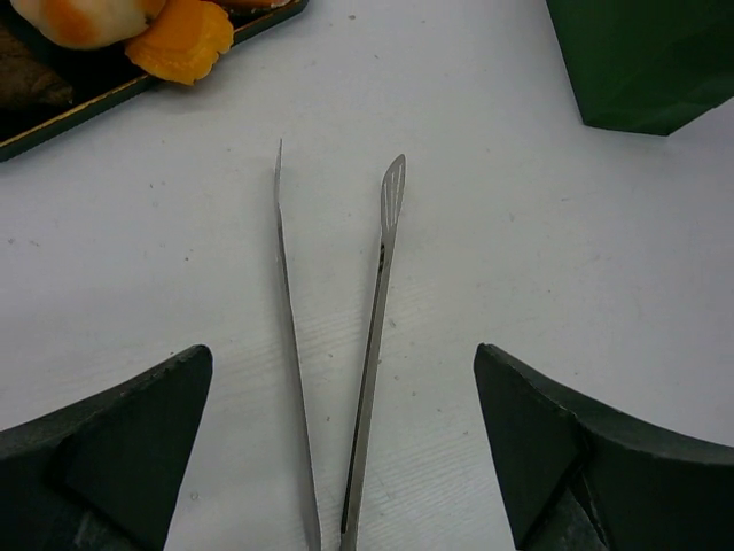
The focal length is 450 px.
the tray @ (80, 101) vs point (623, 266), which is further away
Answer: I think point (623, 266).
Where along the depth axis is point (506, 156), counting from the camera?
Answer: 39.1cm or so.
